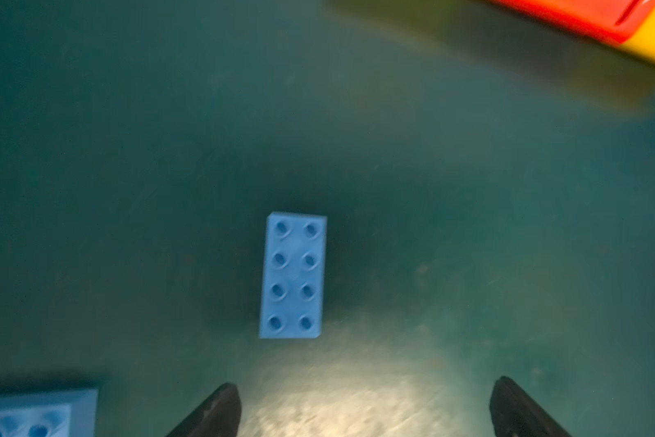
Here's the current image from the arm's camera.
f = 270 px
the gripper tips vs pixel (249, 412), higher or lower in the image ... higher
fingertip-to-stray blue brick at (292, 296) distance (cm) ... 7.2
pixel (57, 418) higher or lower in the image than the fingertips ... lower
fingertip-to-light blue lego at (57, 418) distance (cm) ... 14.5
